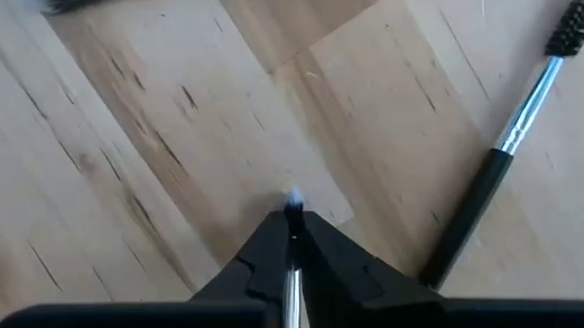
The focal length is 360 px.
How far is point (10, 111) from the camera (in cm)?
9.5
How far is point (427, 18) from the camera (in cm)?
9.1
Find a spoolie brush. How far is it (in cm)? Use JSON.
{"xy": [565, 43], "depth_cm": 9.1}
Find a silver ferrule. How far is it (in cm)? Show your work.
Position in the image: (520, 121)
Edges: (504, 150), (557, 57)
Size in the image = sqrt((557 - 504)^2 + (150 - 57)^2) = 107 px
True size ≈ 2.7 cm
Distance from the camera = focal length * true size / size in the image = 360 * 2.7 / 107 = 9.1 cm
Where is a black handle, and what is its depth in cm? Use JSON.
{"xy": [498, 160], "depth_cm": 9.4}
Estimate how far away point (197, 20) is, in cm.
9.2
